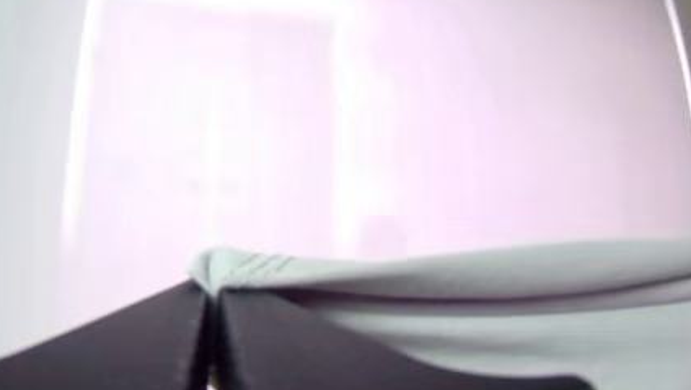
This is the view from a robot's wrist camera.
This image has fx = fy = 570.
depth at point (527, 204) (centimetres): 82.4
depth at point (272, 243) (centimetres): 66.3
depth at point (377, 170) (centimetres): 72.8
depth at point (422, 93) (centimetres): 76.6
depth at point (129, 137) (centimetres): 60.7
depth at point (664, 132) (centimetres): 99.4
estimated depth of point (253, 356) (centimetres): 6.2
